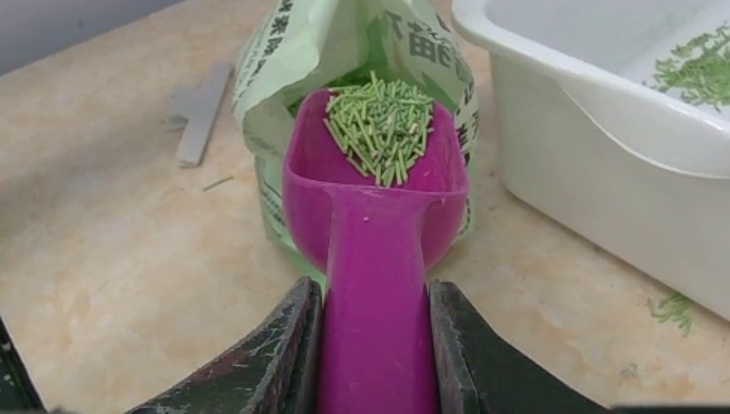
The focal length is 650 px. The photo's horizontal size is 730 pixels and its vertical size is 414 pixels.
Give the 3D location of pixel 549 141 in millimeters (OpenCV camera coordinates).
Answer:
(113, -40, 390)

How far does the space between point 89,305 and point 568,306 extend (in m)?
0.320

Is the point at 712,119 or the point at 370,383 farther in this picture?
the point at 712,119

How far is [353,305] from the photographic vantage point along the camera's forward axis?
13.3cm

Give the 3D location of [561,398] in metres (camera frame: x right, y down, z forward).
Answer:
(0.025, 0.024, 0.080)

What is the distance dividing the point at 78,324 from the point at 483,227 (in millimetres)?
282

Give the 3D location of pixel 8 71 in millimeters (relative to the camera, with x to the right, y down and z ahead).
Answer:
(-403, -154, 751)

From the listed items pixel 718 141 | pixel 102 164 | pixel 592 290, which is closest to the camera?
pixel 718 141

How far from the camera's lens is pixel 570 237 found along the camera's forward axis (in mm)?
441

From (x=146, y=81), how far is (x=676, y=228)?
0.515m

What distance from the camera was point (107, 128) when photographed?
60.5 centimetres

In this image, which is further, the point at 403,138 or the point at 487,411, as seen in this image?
the point at 403,138

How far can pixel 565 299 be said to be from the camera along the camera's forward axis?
1.329 feet

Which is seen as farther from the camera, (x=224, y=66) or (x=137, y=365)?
(x=224, y=66)

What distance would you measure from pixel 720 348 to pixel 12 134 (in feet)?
1.993

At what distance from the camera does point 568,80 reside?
0.332 metres

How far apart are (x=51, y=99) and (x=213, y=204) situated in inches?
10.14

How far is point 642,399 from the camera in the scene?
35.0cm

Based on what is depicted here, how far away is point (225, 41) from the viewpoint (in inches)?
27.55

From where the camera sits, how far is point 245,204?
19.97 inches

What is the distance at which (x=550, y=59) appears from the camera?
0.338 m

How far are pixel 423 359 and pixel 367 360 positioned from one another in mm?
11

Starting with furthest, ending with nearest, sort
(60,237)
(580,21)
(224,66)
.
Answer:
1. (224,66)
2. (60,237)
3. (580,21)
